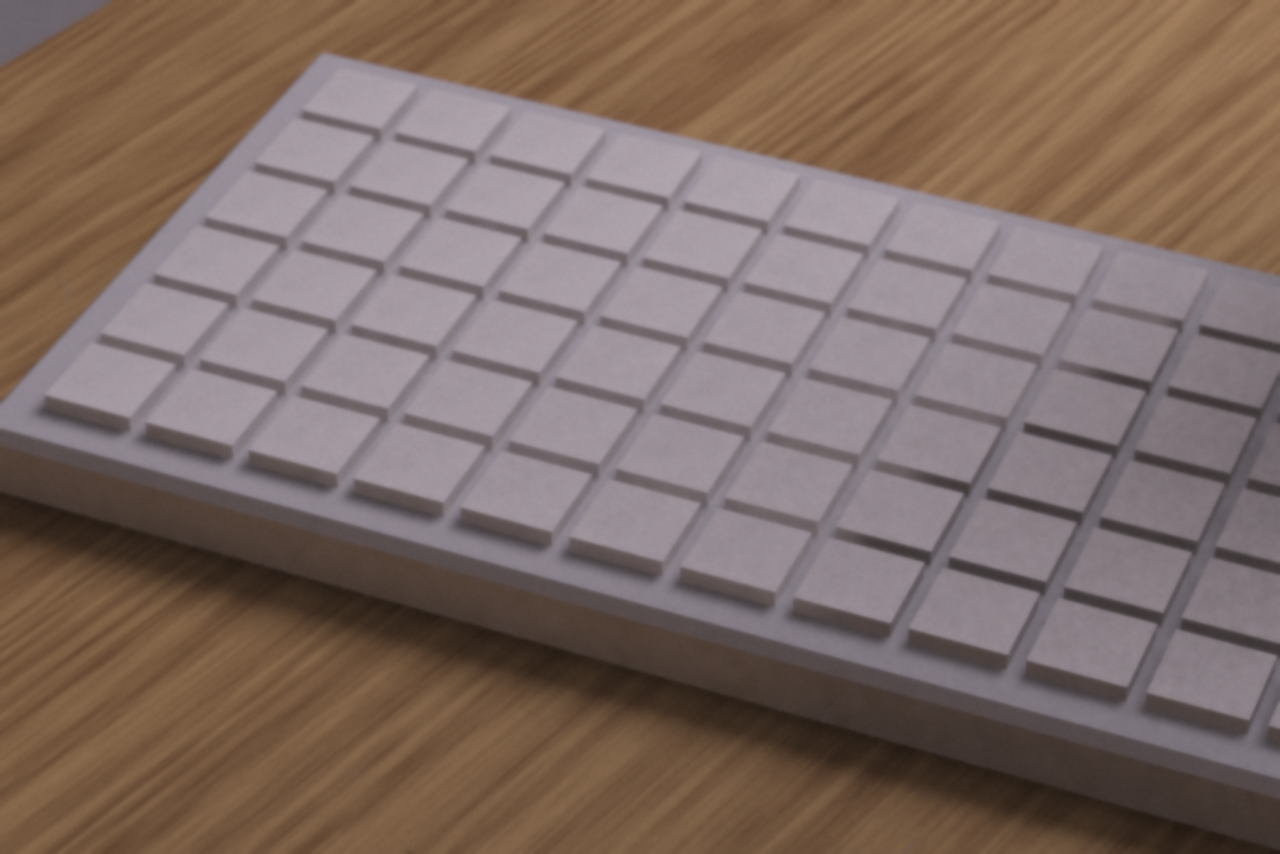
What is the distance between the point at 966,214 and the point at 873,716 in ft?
0.406

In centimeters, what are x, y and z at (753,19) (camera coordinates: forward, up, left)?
(76.5, 8.1, -2.3)

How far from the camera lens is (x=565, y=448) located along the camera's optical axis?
2.052 feet

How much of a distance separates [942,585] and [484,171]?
13.8 centimetres

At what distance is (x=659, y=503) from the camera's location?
2.015 feet

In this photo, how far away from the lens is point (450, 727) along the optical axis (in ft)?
1.958

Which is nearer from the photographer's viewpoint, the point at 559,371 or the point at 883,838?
the point at 883,838

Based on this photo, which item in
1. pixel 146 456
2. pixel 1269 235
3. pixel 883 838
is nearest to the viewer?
pixel 883 838

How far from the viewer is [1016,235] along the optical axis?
67.5cm

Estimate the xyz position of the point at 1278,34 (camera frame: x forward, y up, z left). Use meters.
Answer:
(0.762, 0.078, -0.127)

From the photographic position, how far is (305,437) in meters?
0.627

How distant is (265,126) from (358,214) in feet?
0.126

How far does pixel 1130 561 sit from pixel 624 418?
0.088 m

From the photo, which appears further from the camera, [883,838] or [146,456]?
[146,456]

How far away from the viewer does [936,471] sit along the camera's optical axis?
62.1cm

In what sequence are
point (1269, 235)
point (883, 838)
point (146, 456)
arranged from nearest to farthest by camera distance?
point (883, 838), point (146, 456), point (1269, 235)

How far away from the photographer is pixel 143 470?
626mm

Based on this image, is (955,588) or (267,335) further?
(267,335)

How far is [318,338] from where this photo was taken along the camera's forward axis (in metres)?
0.649

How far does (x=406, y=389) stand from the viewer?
64.0 cm

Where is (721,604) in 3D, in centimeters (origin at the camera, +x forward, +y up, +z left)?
(59.9, -2.8, -1.3)

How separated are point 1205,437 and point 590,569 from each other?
4.15 inches
